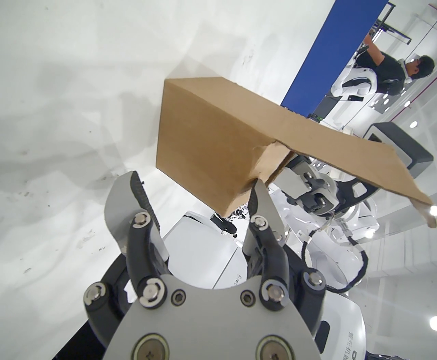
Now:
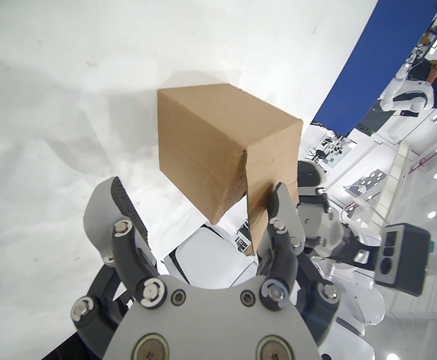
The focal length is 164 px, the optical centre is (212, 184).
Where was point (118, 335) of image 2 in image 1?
on the gripper
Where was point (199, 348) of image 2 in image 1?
on the gripper
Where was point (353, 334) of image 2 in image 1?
[342, 297]
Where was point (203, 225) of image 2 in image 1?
[184, 215]
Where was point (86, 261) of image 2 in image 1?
[44, 274]
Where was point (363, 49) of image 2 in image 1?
[323, 30]
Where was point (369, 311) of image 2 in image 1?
[349, 272]
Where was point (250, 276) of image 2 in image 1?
[240, 259]
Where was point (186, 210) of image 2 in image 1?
[173, 193]
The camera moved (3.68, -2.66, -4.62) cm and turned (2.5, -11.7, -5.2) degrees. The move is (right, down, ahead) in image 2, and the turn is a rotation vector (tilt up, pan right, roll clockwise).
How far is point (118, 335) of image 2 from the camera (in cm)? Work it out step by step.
Match in image 1: it moves with the camera, so can't triangulate
Depth by eye ≈ 4.8 cm
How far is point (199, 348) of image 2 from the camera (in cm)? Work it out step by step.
Match in image 1: it moves with the camera, so can't triangulate
Depth by eye ≈ 4.6 cm
